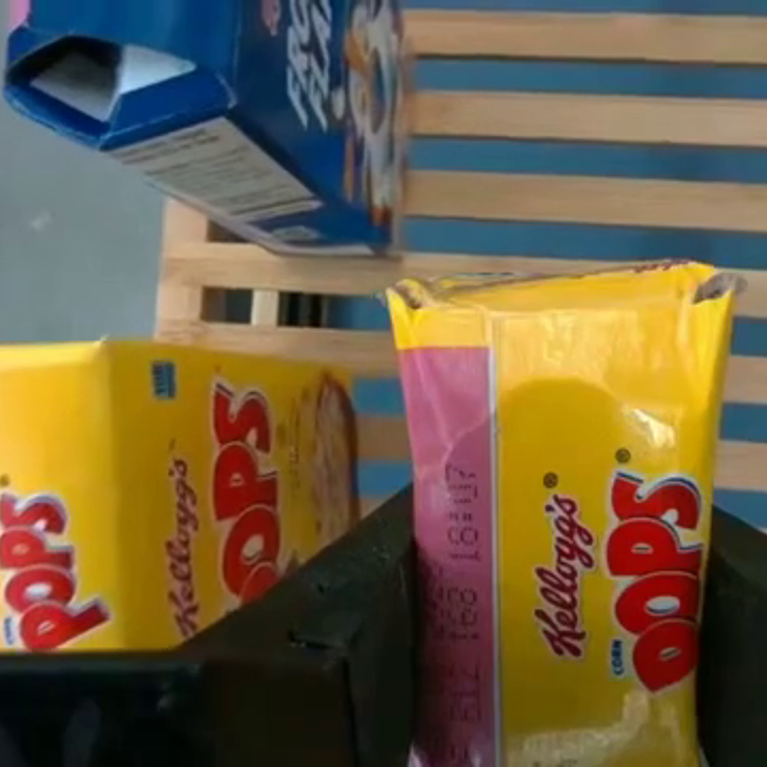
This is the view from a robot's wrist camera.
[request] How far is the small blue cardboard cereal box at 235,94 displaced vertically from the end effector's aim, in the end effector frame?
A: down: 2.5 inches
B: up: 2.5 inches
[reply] B
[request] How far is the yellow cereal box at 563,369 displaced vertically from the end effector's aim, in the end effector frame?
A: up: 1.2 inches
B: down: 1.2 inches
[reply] A
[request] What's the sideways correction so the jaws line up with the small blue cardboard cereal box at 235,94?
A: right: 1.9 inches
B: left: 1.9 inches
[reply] B
